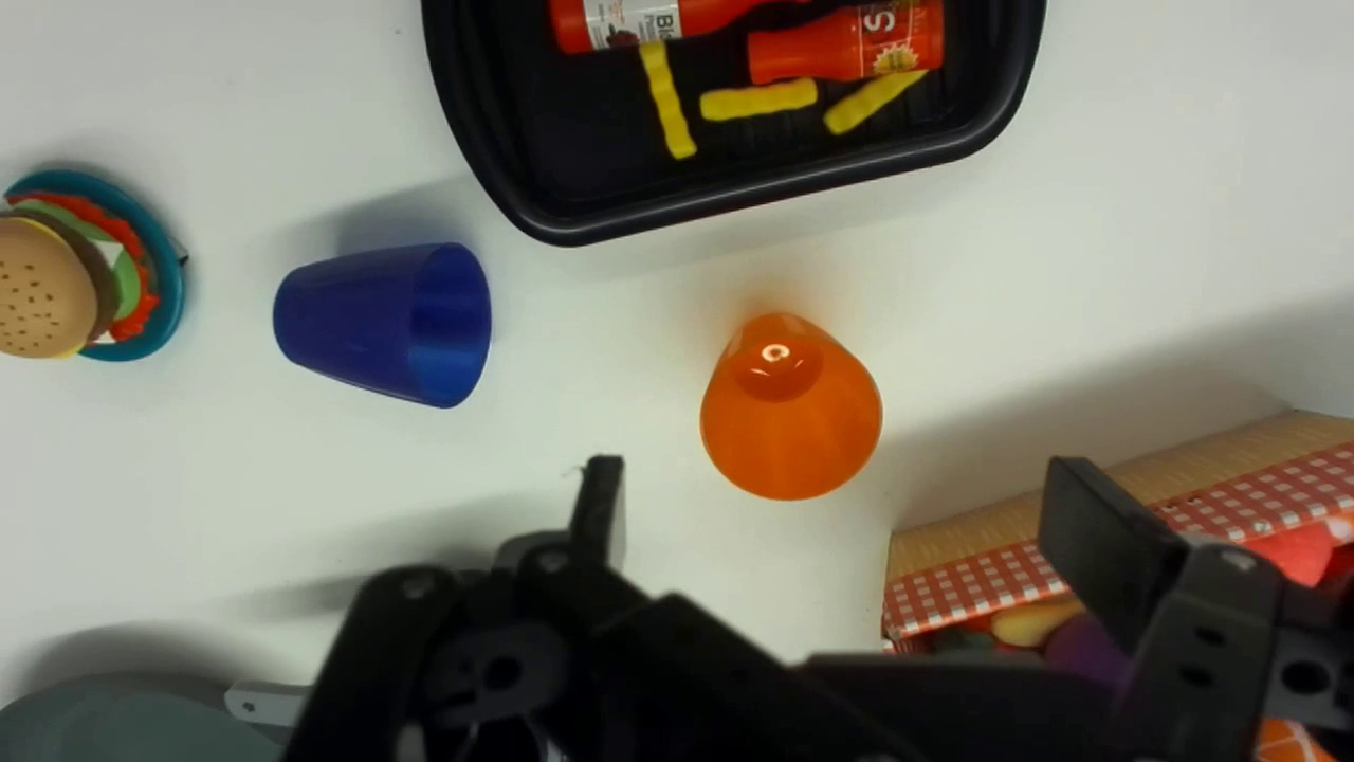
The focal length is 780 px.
Do you know how wide the orange cup located at (788, 434) is? Tell me briefly. About 8.0 cm, judging by the image.
Tell me how far into the scene the blue cup located at (354, 322) sits, measured from the camera. Tell me briefly. Approximately 34.2 cm.
How far away does the toy burger sit from the point where this was shot? Answer in a sentence. I'd say 34.0 cm.
Give the depth of the orange cup located at (788, 434) relative to the camera. Tell me briefly. Roughly 35.3 cm from the viewpoint.
